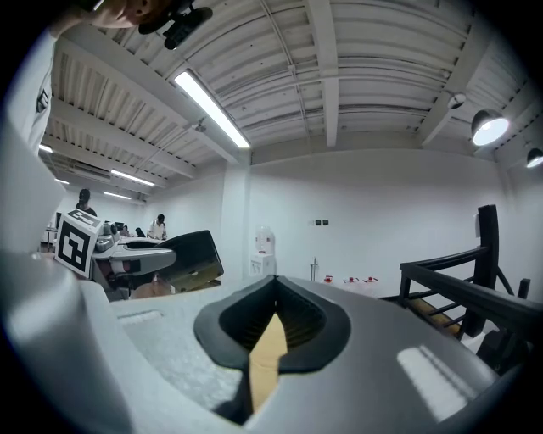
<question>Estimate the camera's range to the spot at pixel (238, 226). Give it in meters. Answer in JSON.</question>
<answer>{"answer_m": 2.15}</answer>
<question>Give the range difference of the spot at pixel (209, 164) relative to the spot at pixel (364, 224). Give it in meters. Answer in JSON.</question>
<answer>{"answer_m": 1.23}</answer>
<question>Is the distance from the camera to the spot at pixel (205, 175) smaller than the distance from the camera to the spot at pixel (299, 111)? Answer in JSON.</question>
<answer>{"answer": false}</answer>
